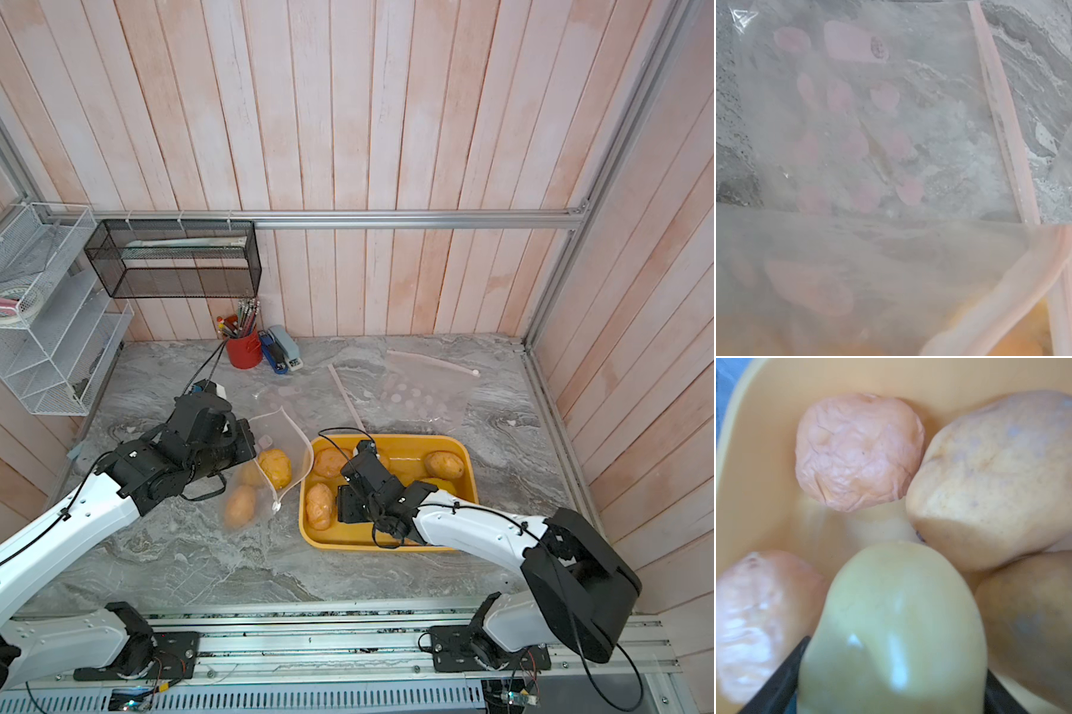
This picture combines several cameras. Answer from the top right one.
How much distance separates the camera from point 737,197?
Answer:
11.8 inches.
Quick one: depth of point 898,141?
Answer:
14.4 inches.
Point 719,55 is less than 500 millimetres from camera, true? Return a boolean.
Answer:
True
